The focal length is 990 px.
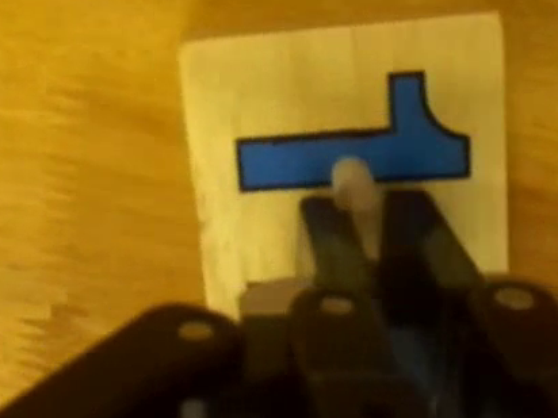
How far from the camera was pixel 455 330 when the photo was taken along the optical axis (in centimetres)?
13.8

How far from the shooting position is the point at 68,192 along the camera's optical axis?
18.6 centimetres

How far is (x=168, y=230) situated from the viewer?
18.9cm

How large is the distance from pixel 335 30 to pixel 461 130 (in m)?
0.028

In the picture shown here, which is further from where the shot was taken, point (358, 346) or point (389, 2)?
point (389, 2)

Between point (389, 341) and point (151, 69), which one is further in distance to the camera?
point (151, 69)

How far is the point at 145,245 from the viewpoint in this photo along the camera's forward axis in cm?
19.0

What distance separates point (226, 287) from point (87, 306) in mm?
30

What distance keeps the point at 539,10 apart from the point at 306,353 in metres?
0.087

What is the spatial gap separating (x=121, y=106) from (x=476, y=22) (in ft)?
0.211

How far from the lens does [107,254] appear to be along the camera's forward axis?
191 mm

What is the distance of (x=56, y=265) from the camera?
0.630ft

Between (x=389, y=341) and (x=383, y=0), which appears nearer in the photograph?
(x=389, y=341)

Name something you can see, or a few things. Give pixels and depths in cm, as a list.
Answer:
- short pale peg (356, 181): 17.3 cm

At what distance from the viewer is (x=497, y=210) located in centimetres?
18.1

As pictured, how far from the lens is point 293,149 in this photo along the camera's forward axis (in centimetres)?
17.6

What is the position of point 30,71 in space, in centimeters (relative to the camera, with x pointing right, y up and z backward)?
(-4.5, 2.5, -17.7)

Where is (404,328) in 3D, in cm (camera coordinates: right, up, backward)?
(1.9, -1.8, -15.4)
